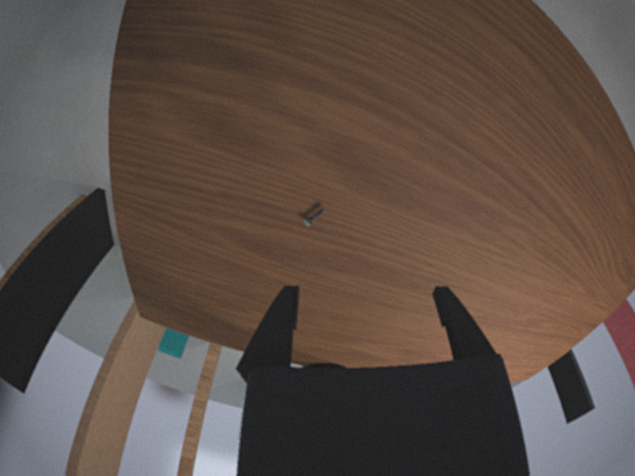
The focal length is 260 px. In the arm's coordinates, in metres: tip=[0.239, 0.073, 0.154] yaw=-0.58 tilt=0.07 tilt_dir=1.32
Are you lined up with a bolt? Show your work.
Bolt: at (313, 217)
Where the gripper would land: (357, 200)
Error right in the picture ≈ -0.037 m
Error up in the picture ≈ -0.015 m
Picture right, in the arm's axes = (cos(yaw), sin(yaw)) = (cos(-0.58), sin(-0.58)) = (0.836, -0.548)
Picture up, in the arm's axes = (-sin(yaw), cos(yaw)) = (0.548, 0.836)
Move = error right × picture right + error up × picture up = -0.037 × (0.836, -0.548) + (-0.015) × (0.548, 0.836) = (-0.039, 0.008) m
Goal = tip + move = (0.239, 0.073) + (-0.039, 0.008) = (0.200, 0.081) m
Distance to move = √((-0.039)² + 0.008²) = 0.040 m
Lined up (within 0.02 m)? 0.040 ≥ 0.02, so no
